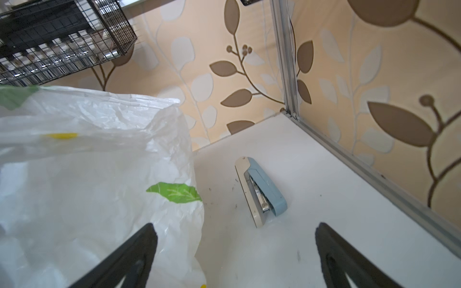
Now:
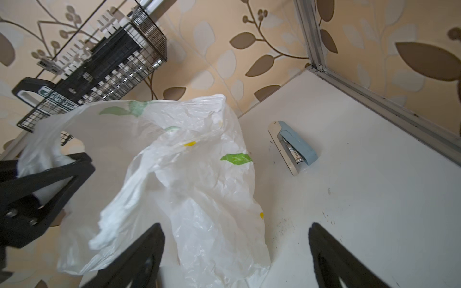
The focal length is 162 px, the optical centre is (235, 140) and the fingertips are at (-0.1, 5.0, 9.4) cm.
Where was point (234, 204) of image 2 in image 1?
[158, 272]
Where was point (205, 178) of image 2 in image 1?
[105, 220]
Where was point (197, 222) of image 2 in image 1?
out of view
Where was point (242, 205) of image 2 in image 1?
[172, 273]
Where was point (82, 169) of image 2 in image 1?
out of view
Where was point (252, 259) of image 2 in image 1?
out of view
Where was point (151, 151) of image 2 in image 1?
out of view
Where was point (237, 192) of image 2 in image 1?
[166, 250]
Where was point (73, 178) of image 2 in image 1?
out of view
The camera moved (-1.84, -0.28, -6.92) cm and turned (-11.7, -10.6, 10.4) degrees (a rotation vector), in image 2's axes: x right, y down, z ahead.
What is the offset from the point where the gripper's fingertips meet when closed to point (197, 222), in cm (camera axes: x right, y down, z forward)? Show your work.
Match in image 1: out of view, so can't triangulate
Estimated depth ≈ 20.8 cm
Right of the camera ≈ -4.8 cm
Down from the camera ≈ 9.9 cm
From the fingertips = (right, down, depth) - fingertips = (-4.8, 9.9, 20.8) - (-0.1, 5.0, 9.4) = (-4.7, 4.9, 11.4) cm
Would the fingertips close on that exact spot? no
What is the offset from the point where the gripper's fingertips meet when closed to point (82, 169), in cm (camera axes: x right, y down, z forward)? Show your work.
Match in image 1: out of view, so can't triangulate
Estimated depth ≈ 18.2 cm
Right of the camera ≈ -17.2 cm
Down from the camera ≈ 3.1 cm
From the fingertips = (right, down, depth) - fingertips = (-17.2, 3.1, 18.2) - (-0.1, 5.0, 9.4) = (-17.1, -1.9, 8.8) cm
Would the fingertips close on that exact spot? no
